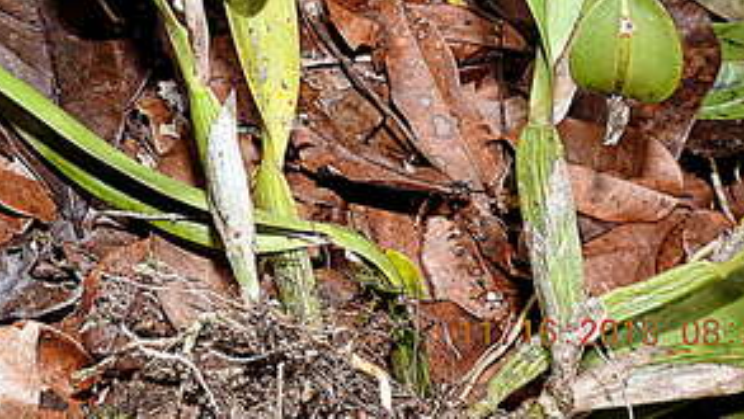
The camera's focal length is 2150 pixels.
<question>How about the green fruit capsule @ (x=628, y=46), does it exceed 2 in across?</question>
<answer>no</answer>
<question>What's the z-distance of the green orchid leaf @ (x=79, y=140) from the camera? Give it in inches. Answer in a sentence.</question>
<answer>In this image, the depth of the green orchid leaf @ (x=79, y=140) is roughly 25 in.</answer>
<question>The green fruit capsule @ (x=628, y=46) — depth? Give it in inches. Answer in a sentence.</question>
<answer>Measured from the camera, the green fruit capsule @ (x=628, y=46) is 23 in away.</answer>
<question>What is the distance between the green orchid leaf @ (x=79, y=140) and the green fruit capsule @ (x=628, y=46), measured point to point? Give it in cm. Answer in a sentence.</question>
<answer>The real-world distance between the green orchid leaf @ (x=79, y=140) and the green fruit capsule @ (x=628, y=46) is approximately 16 cm.</answer>
